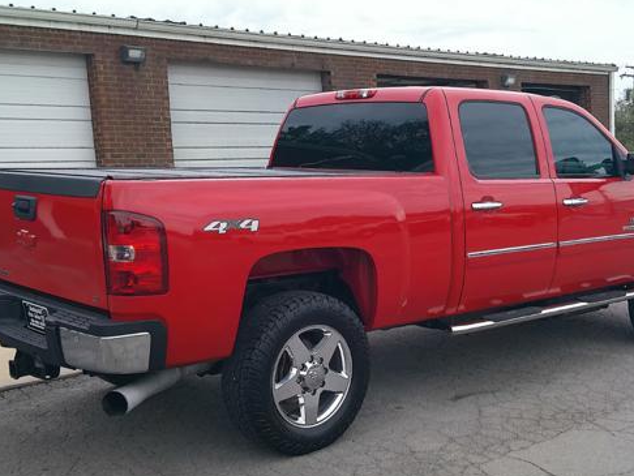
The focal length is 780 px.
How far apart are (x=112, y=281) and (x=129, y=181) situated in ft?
1.45

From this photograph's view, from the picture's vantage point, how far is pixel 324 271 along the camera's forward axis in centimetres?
451

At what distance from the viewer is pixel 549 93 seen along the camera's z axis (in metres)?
19.4

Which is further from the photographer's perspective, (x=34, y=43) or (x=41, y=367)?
(x=34, y=43)

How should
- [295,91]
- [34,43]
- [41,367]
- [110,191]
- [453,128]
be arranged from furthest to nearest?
[295,91]
[34,43]
[453,128]
[41,367]
[110,191]

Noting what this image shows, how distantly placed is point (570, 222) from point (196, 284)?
293 cm

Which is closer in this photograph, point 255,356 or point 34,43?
point 255,356

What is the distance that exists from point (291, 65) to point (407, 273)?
30.9ft

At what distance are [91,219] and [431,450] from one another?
212 centimetres

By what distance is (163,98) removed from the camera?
11.8 meters

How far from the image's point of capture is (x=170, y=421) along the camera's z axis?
15.3 ft

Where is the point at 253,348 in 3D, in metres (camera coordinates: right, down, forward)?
(-0.31, 0.55, 3.84)

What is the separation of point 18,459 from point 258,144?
9.49 meters

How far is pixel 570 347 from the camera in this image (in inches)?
247

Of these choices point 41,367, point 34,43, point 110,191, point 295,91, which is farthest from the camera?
point 295,91

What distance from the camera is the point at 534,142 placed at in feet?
17.5

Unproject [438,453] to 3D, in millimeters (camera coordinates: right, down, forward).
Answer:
(648, 1145, 4108)

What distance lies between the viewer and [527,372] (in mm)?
5579

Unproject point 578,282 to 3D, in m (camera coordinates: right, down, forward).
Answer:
(1.90, 0.32, 5.62)

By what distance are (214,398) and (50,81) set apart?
7355 mm

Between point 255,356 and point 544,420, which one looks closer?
point 255,356

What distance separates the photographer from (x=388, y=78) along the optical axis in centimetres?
1513

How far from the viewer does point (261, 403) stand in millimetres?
3837
